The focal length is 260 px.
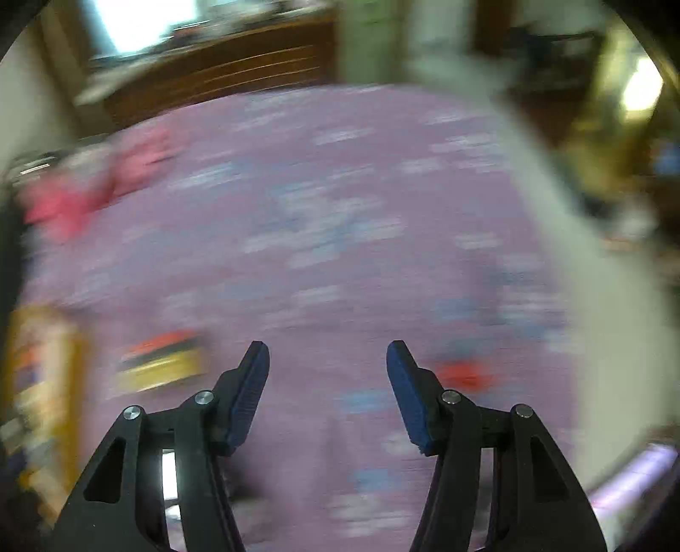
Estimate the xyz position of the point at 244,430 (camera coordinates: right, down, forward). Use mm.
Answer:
(-27, 50, 73)

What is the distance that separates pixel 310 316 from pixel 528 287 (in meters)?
0.228

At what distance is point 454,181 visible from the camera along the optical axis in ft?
0.942

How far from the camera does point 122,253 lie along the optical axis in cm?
27.1

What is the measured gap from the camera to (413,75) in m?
0.859

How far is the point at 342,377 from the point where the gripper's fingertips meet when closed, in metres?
0.085

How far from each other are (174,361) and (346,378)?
0.151 m

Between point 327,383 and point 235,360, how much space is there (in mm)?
82

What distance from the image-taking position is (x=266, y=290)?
240 millimetres

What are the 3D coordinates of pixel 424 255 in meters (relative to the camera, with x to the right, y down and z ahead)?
(0.096, -0.023, 0.244)

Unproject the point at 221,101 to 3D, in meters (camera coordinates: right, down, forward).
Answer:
(-0.207, -0.351, 0.401)

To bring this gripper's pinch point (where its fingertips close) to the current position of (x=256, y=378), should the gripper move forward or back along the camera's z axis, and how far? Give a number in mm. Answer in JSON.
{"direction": "back", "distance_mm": 35}

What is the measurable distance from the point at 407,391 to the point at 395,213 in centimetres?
22.0

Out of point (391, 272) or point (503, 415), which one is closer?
point (503, 415)

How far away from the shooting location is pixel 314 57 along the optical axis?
712mm

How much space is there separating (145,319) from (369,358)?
230 millimetres

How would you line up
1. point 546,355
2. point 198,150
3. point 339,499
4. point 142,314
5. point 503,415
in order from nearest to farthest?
1. point 503,415
2. point 339,499
3. point 546,355
4. point 142,314
5. point 198,150

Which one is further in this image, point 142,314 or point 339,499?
point 142,314

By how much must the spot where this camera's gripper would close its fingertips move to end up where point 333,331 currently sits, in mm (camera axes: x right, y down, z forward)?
(5, 8, 90)

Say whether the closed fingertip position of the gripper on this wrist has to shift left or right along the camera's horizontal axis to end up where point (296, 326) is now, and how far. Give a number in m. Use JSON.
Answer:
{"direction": "left", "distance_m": 0.027}

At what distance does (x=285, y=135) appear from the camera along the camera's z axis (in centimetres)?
34.4

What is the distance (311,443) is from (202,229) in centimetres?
24.7

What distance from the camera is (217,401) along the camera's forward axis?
0.073 metres

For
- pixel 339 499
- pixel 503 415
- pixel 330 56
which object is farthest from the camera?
pixel 330 56

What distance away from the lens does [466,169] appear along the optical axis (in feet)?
0.975

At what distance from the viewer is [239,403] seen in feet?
0.245

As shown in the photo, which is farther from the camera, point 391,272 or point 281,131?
point 281,131
